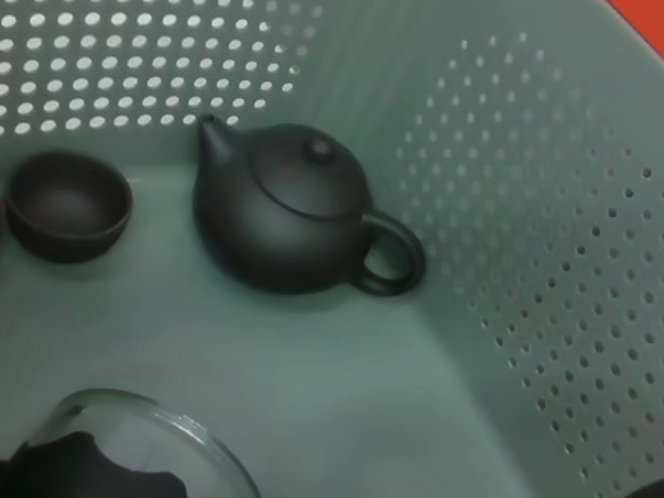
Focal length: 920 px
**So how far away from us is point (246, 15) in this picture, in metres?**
0.365 m

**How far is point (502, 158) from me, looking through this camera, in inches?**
14.4 in

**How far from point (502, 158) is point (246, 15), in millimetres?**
117 mm

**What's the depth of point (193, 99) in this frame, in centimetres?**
38.7 cm

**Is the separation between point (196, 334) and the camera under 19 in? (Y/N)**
Y

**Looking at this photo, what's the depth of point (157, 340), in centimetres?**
36.8 cm

